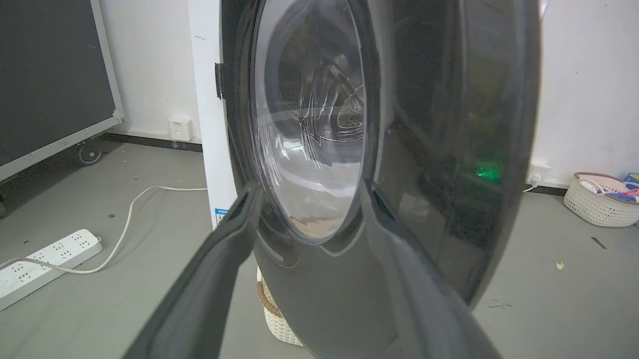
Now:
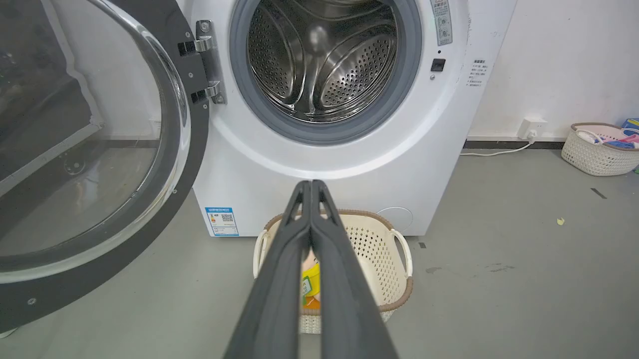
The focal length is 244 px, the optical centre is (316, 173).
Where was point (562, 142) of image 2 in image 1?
[564, 189]
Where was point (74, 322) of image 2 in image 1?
[67, 307]
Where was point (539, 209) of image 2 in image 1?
[540, 252]
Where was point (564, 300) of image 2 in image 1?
[560, 345]
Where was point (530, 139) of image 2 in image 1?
[533, 183]
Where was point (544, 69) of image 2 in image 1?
[551, 117]
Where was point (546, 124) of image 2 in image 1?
[550, 170]
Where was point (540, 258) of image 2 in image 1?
[538, 299]
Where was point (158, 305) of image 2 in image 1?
[153, 301]
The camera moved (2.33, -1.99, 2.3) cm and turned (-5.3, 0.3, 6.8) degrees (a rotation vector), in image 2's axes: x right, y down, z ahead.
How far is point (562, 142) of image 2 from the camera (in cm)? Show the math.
In image 1: (564, 189)
Lens distortion: too large to triangulate
Depth ≈ 113.3 cm
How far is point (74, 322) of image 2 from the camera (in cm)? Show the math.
In image 1: (67, 307)
Lens distortion: too large to triangulate
Depth ≈ 51.5 cm
